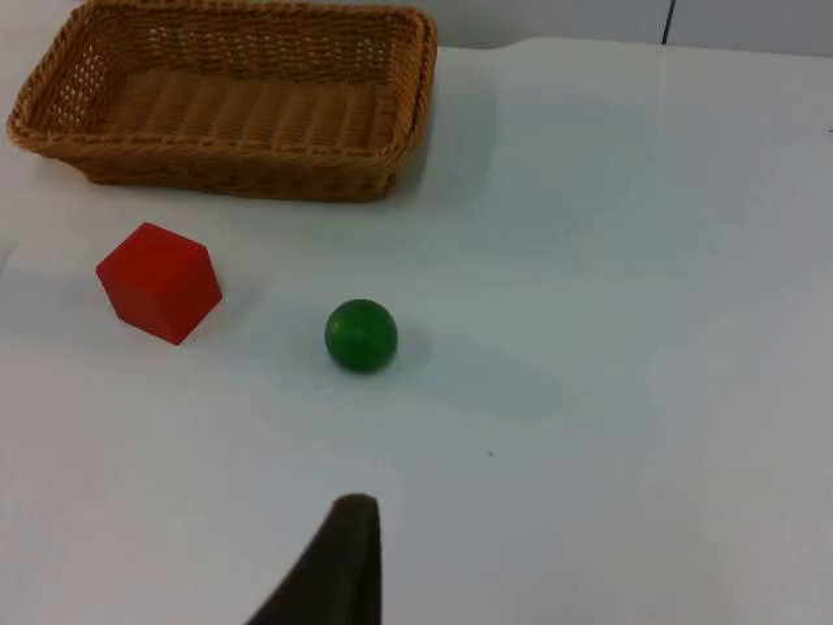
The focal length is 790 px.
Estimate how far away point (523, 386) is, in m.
0.477
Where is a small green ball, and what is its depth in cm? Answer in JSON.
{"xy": [361, 335], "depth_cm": 46.2}
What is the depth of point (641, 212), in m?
0.571
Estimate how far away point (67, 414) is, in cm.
47.2
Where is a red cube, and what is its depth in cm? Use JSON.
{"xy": [159, 280], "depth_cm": 47.1}
